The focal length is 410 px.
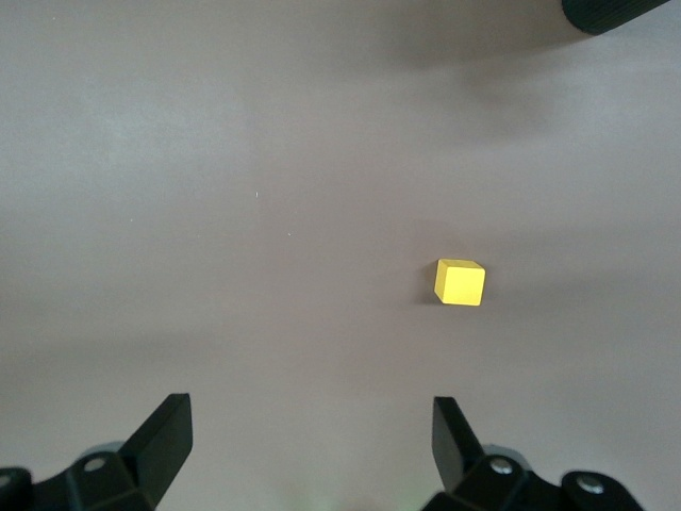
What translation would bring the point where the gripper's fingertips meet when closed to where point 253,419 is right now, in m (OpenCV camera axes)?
(-0.124, 0.186, 0.456)

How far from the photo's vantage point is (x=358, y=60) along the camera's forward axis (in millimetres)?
510

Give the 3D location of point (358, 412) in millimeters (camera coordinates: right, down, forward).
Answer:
(22, 233, 616)

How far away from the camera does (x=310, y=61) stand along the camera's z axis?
0.51 m

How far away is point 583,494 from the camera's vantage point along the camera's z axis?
0.09m

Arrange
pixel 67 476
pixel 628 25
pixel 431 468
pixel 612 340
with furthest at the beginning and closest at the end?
pixel 431 468 > pixel 612 340 > pixel 628 25 > pixel 67 476

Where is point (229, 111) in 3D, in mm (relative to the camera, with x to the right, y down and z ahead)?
(-145, -186, 523)

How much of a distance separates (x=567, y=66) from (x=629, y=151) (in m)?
0.14

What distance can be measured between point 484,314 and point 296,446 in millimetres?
347

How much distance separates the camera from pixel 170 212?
1.809 ft

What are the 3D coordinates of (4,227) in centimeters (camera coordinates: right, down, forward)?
(-46.1, -4.1, 55.5)

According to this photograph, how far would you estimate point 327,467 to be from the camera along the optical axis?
0.64 metres

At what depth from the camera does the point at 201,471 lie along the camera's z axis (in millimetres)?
639

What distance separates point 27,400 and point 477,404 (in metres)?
0.68

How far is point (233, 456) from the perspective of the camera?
0.63 meters

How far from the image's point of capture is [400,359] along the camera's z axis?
59.8 cm

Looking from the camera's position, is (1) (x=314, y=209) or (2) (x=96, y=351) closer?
(1) (x=314, y=209)

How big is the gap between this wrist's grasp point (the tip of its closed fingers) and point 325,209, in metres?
0.41

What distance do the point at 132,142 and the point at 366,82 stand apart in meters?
0.31

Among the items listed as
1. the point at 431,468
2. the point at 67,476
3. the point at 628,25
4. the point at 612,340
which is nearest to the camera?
the point at 67,476

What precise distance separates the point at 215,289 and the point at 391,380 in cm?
28.5

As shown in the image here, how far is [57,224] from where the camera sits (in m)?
0.55

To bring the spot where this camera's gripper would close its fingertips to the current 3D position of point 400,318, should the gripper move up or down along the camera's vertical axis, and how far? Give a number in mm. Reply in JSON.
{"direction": "down", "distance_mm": 28}

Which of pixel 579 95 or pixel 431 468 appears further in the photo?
pixel 431 468

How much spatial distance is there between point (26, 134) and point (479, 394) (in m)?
0.72

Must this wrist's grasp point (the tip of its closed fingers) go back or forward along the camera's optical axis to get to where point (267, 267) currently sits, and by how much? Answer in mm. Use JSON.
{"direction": "forward", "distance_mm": 404}
